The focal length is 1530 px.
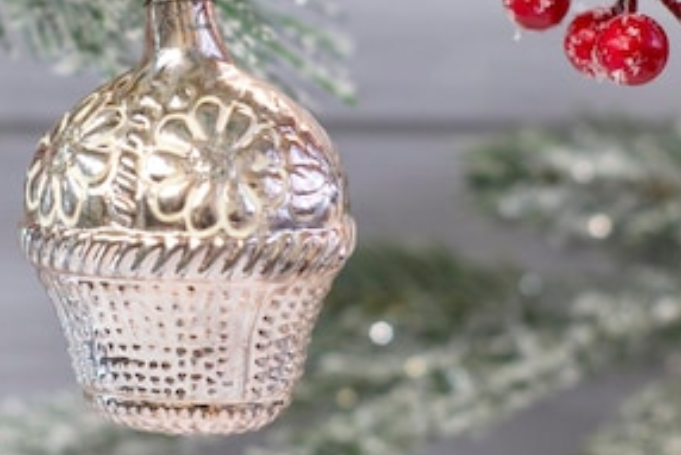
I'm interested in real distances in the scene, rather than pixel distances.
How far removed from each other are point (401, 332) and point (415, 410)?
48 millimetres

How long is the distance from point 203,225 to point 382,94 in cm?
47

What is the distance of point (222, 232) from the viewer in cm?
28

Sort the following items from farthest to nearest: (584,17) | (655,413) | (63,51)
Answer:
(655,413) → (63,51) → (584,17)

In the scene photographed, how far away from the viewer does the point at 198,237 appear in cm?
28

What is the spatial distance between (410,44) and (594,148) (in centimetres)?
12

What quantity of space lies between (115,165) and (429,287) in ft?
1.33

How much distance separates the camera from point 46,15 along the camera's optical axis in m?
0.36

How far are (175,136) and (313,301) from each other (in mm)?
46

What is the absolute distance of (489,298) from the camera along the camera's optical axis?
2.25ft

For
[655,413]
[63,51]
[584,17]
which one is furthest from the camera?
[655,413]

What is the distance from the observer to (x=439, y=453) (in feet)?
2.50

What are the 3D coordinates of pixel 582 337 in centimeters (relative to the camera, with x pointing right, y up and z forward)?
(10, -5, 67)

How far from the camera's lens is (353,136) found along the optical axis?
0.74 meters

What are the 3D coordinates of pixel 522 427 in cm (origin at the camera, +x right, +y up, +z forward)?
(9, -10, 76)

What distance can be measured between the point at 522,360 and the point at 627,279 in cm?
9

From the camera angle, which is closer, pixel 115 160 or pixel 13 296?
pixel 115 160

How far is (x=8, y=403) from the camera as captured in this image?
2.40ft

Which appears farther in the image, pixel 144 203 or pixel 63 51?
pixel 63 51

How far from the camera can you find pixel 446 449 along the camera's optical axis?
76 cm

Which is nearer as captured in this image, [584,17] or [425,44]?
[584,17]

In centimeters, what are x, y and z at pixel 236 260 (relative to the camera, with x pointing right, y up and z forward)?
(-2, -1, 29)

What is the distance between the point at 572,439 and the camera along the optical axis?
2.49 feet
